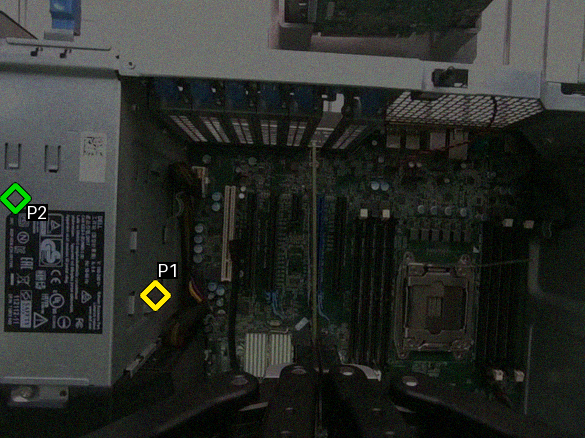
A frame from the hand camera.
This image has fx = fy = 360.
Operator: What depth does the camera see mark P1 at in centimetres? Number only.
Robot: 26.2
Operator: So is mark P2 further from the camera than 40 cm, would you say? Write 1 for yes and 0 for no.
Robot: 0
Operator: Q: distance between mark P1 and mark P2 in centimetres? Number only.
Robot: 11.0
